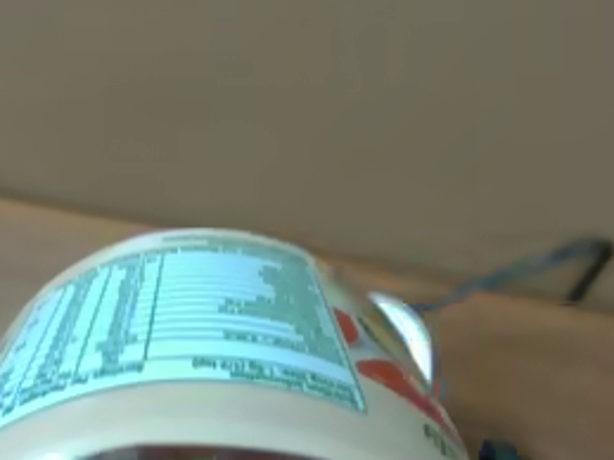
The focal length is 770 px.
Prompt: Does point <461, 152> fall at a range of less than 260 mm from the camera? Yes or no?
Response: no

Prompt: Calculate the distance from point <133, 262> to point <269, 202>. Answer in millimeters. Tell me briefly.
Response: Straight-line distance, point <133, 262> to point <269, 202>: 333 mm.

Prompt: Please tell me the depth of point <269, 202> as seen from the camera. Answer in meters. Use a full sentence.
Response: Point <269, 202> appears at a camera distance of 0.44 m.

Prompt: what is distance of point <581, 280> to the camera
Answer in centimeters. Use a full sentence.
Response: Relative to the camera, point <581, 280> sits at a depth of 41 cm.

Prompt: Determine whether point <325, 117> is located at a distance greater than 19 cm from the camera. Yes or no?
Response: yes

